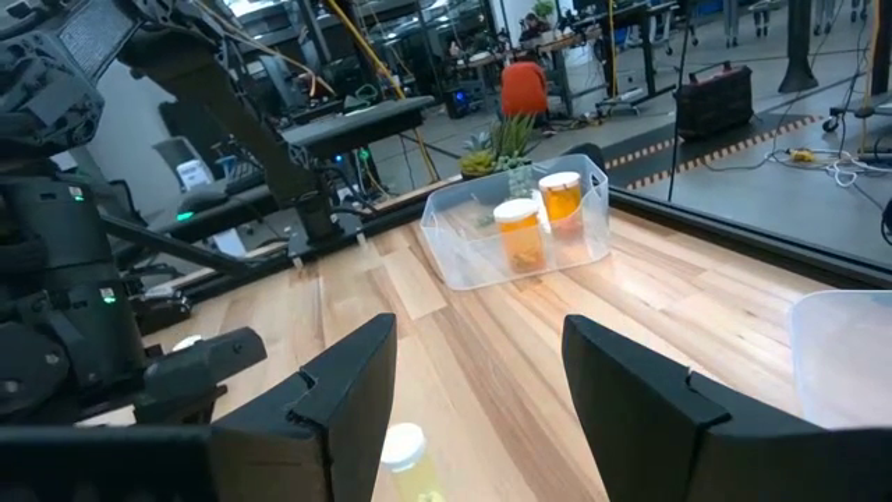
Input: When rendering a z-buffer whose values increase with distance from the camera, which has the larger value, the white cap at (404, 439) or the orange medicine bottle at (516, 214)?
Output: the orange medicine bottle
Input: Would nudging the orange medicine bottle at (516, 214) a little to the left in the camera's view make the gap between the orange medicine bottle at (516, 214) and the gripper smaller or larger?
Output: smaller
